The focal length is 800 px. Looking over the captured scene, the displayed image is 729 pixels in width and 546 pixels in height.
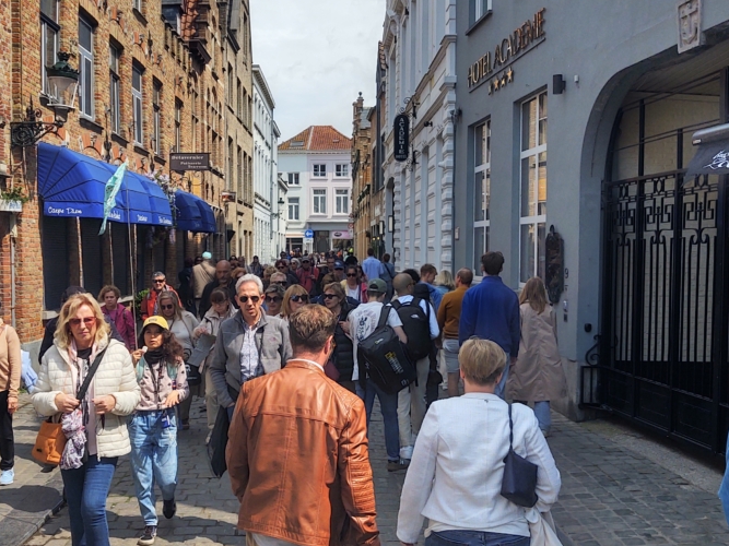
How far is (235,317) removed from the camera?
19.2 feet

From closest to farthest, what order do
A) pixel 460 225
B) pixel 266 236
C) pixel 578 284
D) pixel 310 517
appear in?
pixel 310 517
pixel 578 284
pixel 460 225
pixel 266 236

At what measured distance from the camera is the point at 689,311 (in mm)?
7763

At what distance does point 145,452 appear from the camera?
18.3 feet

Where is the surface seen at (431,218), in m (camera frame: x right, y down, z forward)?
(1.52, -1.24, 18.69)

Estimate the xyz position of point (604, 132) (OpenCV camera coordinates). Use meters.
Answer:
(2.66, -1.56, 9.20)

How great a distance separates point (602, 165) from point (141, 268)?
14.1 metres

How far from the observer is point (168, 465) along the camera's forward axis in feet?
18.8

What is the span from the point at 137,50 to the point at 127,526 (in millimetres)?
14920

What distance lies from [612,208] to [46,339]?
616 cm

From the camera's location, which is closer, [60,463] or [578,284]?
[60,463]

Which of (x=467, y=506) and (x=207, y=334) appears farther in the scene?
(x=207, y=334)

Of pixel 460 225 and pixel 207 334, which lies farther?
pixel 460 225

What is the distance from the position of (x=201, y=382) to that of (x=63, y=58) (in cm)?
611

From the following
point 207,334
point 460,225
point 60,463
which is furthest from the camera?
point 460,225

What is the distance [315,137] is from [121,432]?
245 ft

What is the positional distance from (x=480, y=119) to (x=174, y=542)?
10075 mm

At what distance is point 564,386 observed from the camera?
802 cm

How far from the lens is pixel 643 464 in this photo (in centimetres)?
749

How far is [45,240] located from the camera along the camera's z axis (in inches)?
503

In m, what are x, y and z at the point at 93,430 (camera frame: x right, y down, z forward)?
(-1.51, 0.88, 4.34)

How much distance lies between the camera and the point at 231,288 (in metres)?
11.0

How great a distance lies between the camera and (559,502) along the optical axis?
6.30 metres
